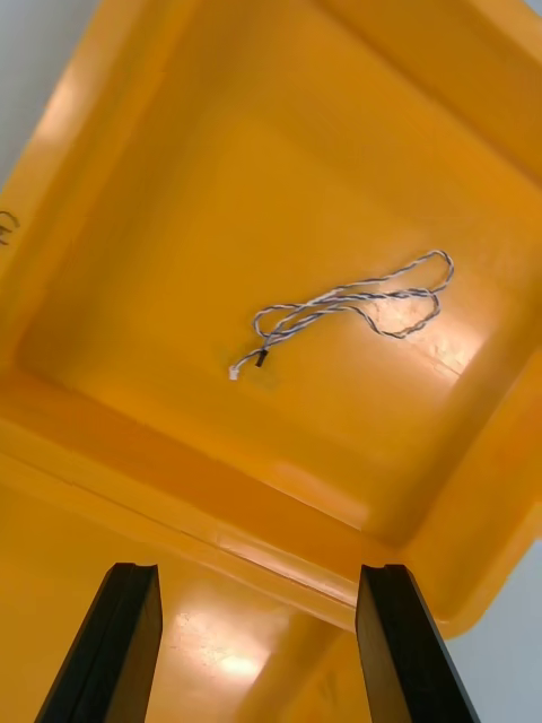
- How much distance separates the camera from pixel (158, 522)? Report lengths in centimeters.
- about 23.2 centimeters
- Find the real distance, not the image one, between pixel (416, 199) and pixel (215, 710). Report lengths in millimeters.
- about 400 millimeters
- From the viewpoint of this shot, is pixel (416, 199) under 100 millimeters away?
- no
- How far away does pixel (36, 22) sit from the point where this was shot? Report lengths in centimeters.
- about 23.3 centimeters
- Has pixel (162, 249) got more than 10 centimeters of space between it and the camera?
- yes
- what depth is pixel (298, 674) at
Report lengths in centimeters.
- about 34.5 centimeters
